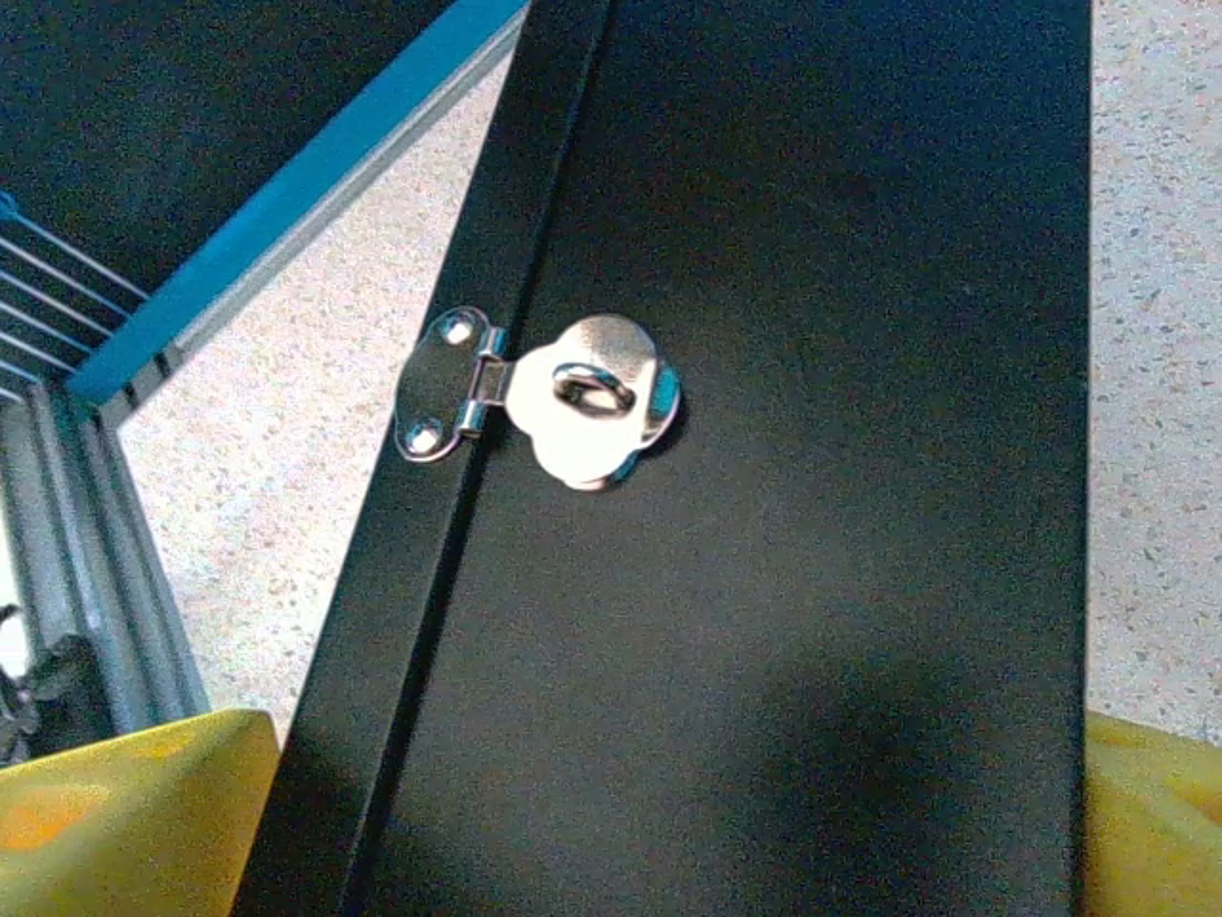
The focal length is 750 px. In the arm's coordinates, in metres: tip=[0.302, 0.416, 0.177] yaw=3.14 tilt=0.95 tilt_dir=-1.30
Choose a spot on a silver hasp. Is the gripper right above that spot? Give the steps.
Silver hasp: pixel (554, 402)
Where the gripper would land: (624, 743)
Gap right in the picture ≈ -0.002 m
Gap up in the picture ≈ 0.039 m
Picture right, in the arm's axes = (cos(yaw), sin(yaw)) = (cos(3.14), sin(3.14)) = (-1.000, 0.002)
Picture up, in the arm's axes = (-sin(yaw), cos(yaw)) = (-0.002, -1.000)
Move = gap right × picture right + gap up × picture up = -0.002 × (-1.000, 0.002) + 0.039 × (-0.002, -1.000) = (0.002, -0.039) m
Target = tip + move = (0.302, 0.416) + (0.002, -0.039) = (0.304, 0.377) m
Length of the move = √(0.002² + (-0.039)²) = 0.039 m
Lined up (within 0.02 m)? 0.039 ≥ 0.02, so no
